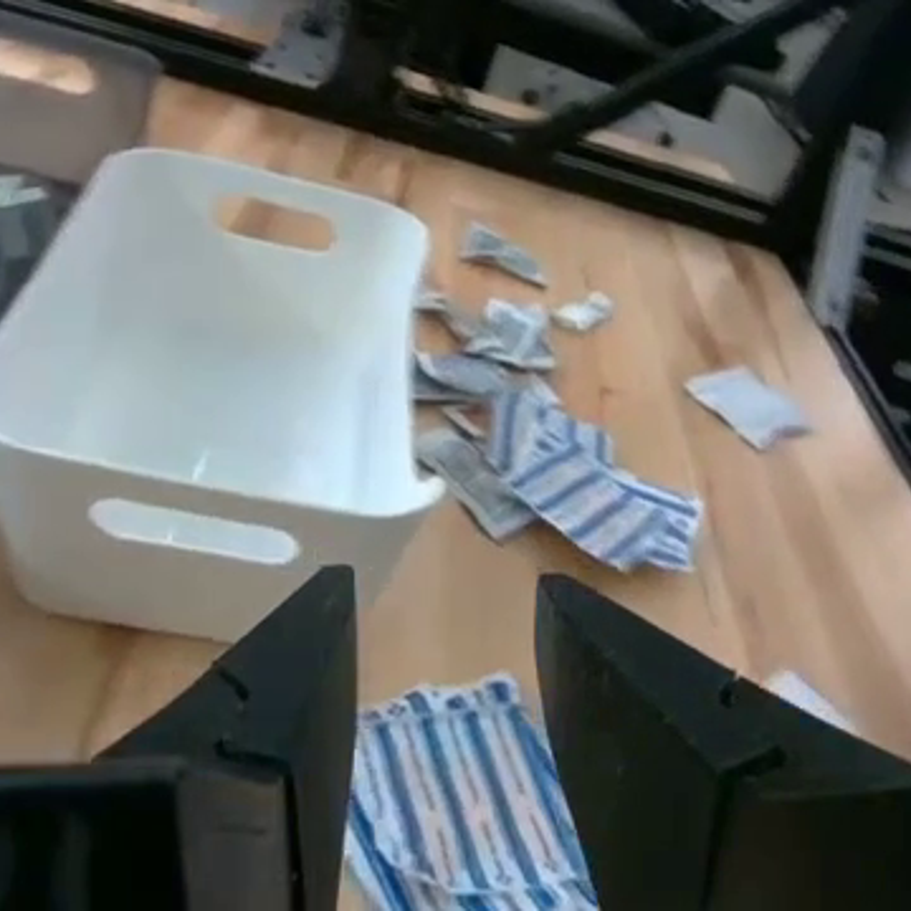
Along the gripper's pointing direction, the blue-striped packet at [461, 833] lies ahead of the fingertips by 95 millimetres.
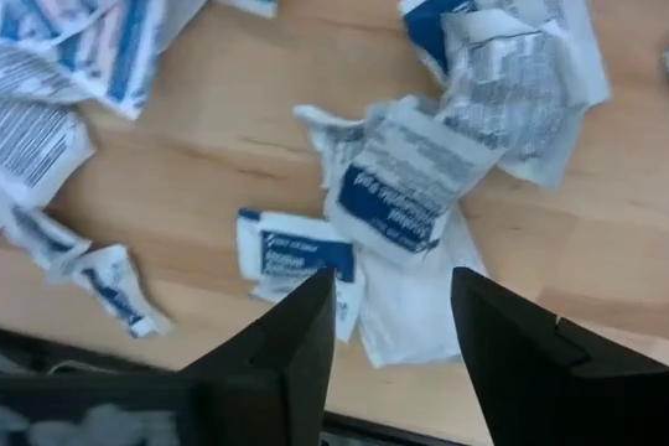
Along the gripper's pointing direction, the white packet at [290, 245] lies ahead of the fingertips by 40 millimetres.
